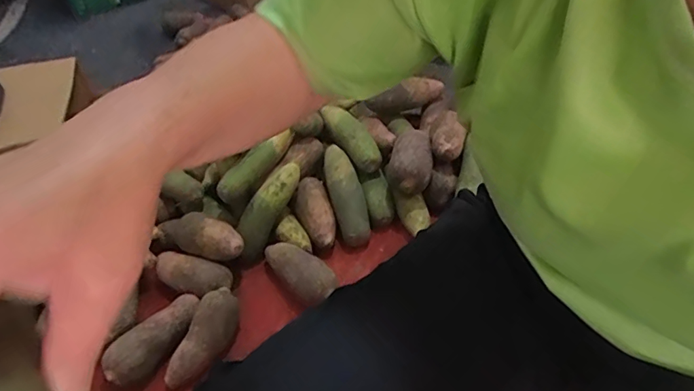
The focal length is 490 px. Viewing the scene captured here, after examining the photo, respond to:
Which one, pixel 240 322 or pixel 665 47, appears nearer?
pixel 665 47

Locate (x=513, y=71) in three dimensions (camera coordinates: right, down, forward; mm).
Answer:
(89, -66, 260)

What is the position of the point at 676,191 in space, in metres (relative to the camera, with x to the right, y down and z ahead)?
(0.145, -0.002, 0.215)

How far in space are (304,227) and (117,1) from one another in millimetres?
1426

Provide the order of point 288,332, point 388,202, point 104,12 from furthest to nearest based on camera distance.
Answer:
point 104,12 > point 388,202 > point 288,332

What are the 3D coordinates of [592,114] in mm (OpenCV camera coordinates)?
(114, -38, 226)

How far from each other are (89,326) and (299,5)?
0.220 meters

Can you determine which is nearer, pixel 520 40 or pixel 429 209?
pixel 520 40

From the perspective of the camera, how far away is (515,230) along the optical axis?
1.078 ft

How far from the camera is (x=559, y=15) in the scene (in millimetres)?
233

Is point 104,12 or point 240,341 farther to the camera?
point 104,12

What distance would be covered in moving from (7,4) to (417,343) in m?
1.971

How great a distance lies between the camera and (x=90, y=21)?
1739 millimetres

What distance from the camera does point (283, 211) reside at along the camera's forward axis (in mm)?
895

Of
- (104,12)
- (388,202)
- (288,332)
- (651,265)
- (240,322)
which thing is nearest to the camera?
(651,265)

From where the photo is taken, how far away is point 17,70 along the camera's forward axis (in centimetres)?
112.4

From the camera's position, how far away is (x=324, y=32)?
30.0cm

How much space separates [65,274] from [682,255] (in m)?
0.265

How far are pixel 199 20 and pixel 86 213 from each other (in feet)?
5.426

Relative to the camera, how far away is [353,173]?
88.8cm

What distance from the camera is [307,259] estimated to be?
824 millimetres

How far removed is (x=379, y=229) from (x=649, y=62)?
724 millimetres

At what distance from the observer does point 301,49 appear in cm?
31.0
